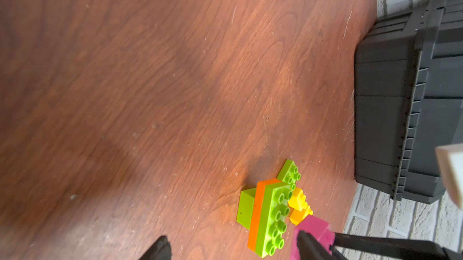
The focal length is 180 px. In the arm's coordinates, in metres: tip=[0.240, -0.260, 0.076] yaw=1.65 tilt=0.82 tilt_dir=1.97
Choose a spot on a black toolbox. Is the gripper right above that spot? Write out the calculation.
Black toolbox: pixel (428, 51)
Where the gripper would land: (176, 193)
Error right in the picture ~ 0.373 m
Error up in the picture ~ 0.126 m
Picture right, in the arm's axes = (cos(yaw), sin(yaw)) = (cos(1.65), sin(1.65)) = (-0.079, 0.997)
Picture up, in the arm's axes = (-sin(yaw), cos(yaw)) = (-0.997, -0.079)
Move = error right * picture right + error up * picture up = 0.373 * (-0.079, 0.997) + 0.126 * (-0.997, -0.079) = (-0.155, 0.362) m
Target = tip + move = (0.240, -0.260) + (-0.155, 0.362) = (0.085, 0.102) m
Length of the move = sqrt((-0.155)**2 + 0.362**2) = 0.394 m
Lined up (within 0.02 m)? 0.394 >= 0.02, so no
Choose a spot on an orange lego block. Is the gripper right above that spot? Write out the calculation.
Orange lego block: pixel (261, 185)
Where the gripper would land: (176, 193)
Error right in the picture ~ 0.069 m
Error up in the picture ~ -0.010 m, after correcting for the viewing angle (in raw pixels, the point is above the landing spot)
Picture right, in the arm's axes = (cos(yaw), sin(yaw)) = (cos(1.65), sin(1.65)) = (-0.079, 0.997)
Picture up, in the arm's axes = (-sin(yaw), cos(yaw)) = (-0.997, -0.079)
Move = error right * picture right + error up * picture up = 0.069 * (-0.079, 0.997) + (-0.010) * (-0.997, -0.079) = (0.005, 0.070) m
Target = tip + move = (0.240, -0.260) + (0.005, 0.070) = (0.245, -0.190) m
Length of the move = sqrt(0.005**2 + 0.070**2) = 0.070 m
Lined up (within 0.02 m)? 0.070 >= 0.02, so no
